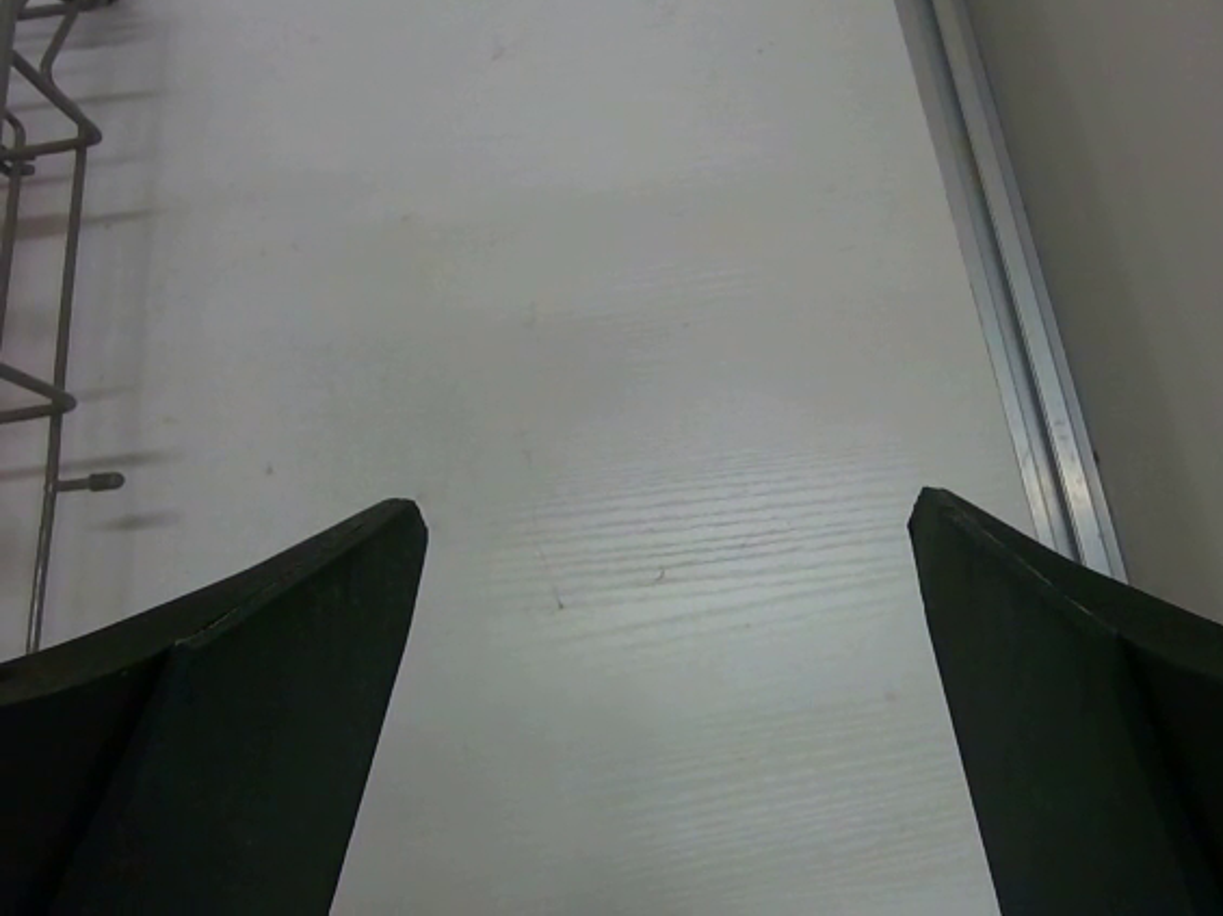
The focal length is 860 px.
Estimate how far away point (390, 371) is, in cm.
33.3
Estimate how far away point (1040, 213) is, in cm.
37.5
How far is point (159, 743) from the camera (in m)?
0.076
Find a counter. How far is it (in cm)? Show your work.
Pixel: (652, 312)
Opposite edges: (79, 396), (998, 396)
Apparent span = 998 - 79 = 919 px
Real span ≈ 35.8 cm
Depth = focal length * real span / apparent span = 860 * 35.8 / 919 = 33.5 cm
